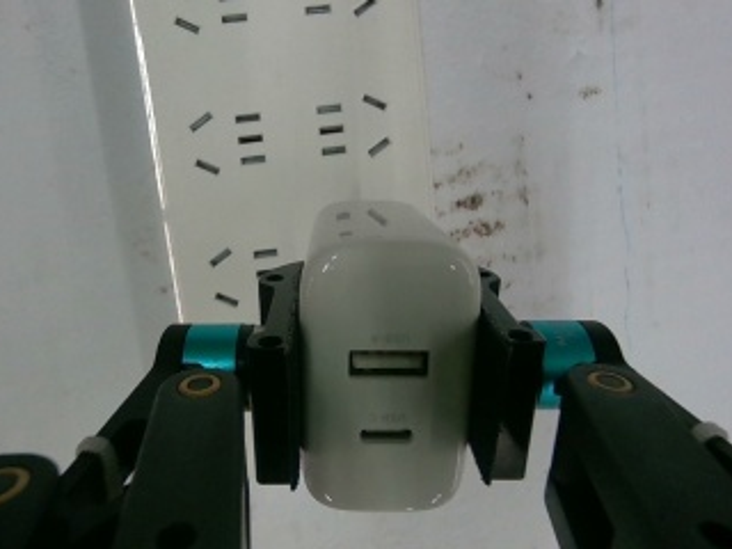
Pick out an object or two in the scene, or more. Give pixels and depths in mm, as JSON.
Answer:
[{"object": "white USB charger", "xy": [390, 378], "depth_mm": 86}]

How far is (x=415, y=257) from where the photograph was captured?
8.1cm

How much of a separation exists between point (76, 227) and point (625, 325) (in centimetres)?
21.6

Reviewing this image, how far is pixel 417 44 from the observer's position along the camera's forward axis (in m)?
0.15

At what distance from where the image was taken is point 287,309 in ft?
0.29

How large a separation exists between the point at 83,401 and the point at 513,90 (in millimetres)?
201

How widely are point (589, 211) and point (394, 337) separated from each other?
0.15m

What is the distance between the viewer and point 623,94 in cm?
19.6

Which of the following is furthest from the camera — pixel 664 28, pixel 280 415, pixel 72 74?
pixel 664 28

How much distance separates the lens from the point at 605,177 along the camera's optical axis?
199 millimetres

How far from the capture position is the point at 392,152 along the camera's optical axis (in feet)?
0.52

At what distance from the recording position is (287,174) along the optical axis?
15.3 centimetres

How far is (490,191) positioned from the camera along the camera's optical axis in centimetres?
19.3

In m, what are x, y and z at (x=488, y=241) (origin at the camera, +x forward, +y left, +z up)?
(0.196, -0.046, 0.013)

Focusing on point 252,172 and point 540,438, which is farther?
point 540,438

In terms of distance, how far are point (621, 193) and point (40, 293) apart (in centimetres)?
22.4

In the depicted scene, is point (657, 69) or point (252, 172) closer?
point (252, 172)

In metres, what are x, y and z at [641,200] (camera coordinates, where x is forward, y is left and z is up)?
(0.203, -0.107, 0.029)
